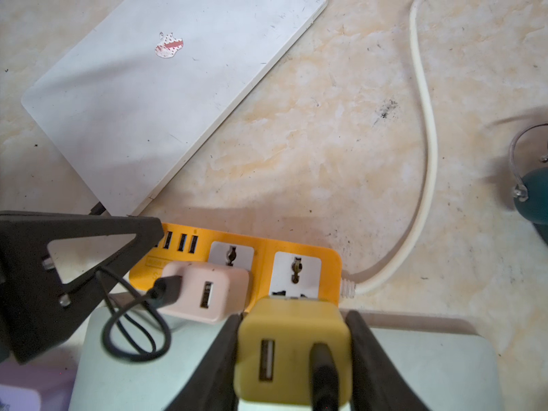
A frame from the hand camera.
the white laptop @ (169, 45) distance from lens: 26.2 centimeters.
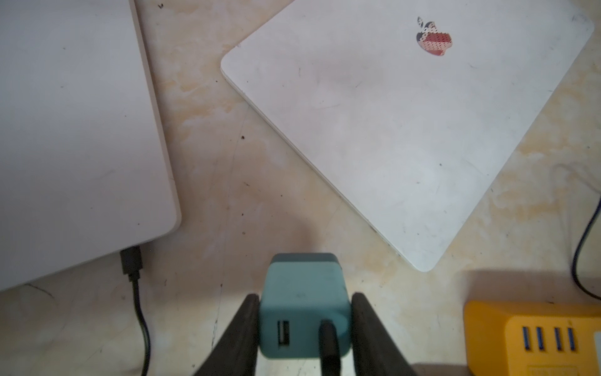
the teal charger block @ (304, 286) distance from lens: 9.5 centimeters.
